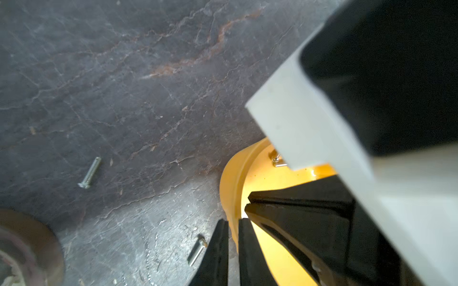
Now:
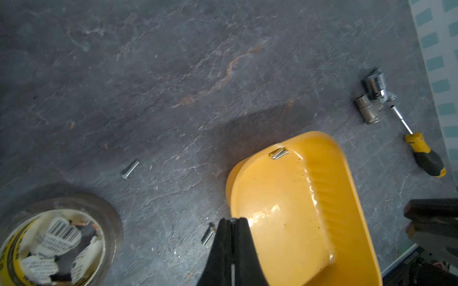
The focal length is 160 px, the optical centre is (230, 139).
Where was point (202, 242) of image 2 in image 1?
[188, 262]
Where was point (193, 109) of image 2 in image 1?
[173, 82]
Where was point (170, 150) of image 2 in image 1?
[142, 137]
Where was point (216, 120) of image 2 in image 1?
[205, 99]
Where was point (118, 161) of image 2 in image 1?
[56, 154]
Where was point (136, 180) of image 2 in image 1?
[88, 182]
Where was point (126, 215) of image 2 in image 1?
[70, 236]
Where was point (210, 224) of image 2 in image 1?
[199, 236]
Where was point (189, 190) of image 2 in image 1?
[169, 193]
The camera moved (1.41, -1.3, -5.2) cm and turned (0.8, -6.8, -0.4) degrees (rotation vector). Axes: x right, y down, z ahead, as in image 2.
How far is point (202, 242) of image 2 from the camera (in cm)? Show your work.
Match in image 1: (188, 262)
Lens distortion: small, but non-square pixels can throw off triangulation
Depth ~ 21.0 cm
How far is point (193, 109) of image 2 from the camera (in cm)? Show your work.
Match in image 1: (173, 82)
Lens distortion: small
Without the rotation = (173, 82) rotated by (-0.8, 6.8, 0.4) degrees = (194, 86)
Parallax in y = 86 - 109 = -23 px
Pixels from centre = 86 - 139 = -53 px
Depth = (focal length * move down - pixels from centre * move ahead) / parallax = (160 * (-1.3) - (-53) * (-5.2)) / (-23) = (-208 - 275.6) / (-23) = -483.6 / (-23) = 21.0 cm
